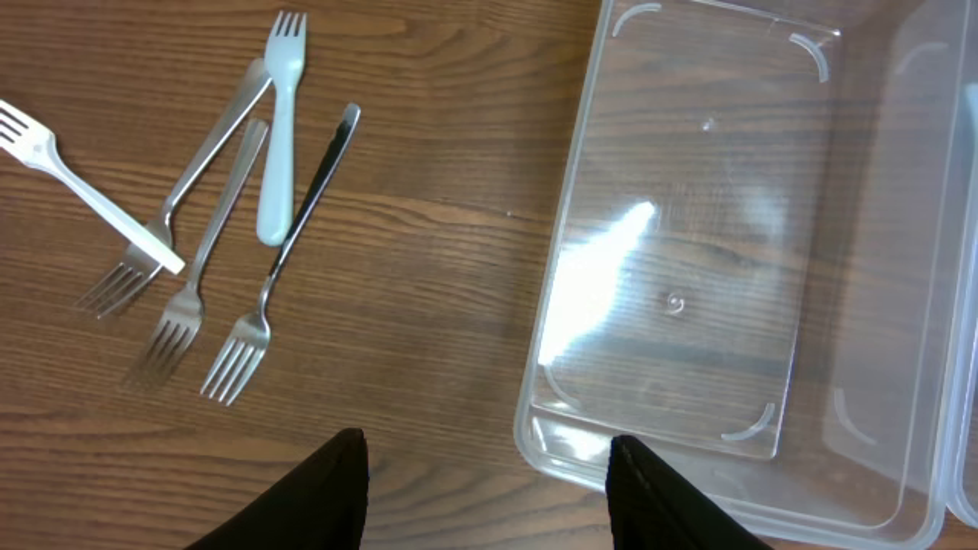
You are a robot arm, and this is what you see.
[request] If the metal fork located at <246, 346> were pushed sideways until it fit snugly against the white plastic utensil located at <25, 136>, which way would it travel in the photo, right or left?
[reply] left
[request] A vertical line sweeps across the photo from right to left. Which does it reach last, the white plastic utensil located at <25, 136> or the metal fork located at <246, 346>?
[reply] the white plastic utensil
